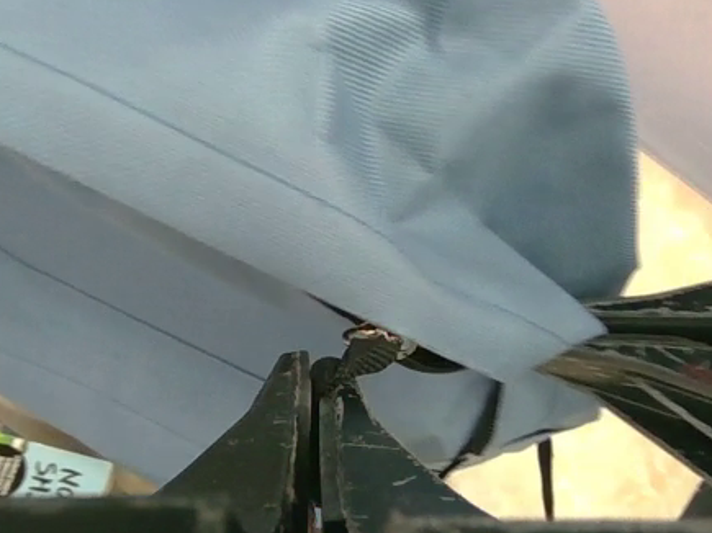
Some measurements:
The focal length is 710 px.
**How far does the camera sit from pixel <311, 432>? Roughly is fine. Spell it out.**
one hundred two millimetres

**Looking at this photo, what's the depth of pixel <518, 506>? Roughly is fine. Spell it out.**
four hundred eighty-seven millimetres

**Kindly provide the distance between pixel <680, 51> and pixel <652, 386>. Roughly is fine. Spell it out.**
six hundred one millimetres

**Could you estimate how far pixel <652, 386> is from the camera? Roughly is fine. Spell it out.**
one hundred ninety-five millimetres

